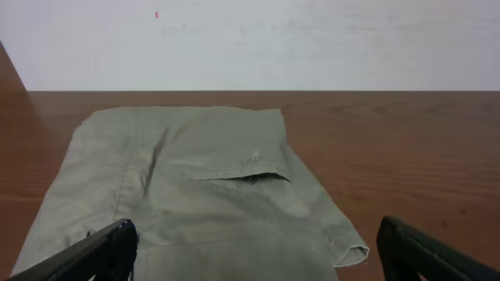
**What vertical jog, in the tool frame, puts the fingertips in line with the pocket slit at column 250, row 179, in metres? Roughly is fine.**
0.08 down

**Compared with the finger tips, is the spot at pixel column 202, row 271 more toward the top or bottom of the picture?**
bottom

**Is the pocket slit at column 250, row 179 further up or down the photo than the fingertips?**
up

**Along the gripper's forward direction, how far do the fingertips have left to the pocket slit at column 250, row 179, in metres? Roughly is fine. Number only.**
0.15

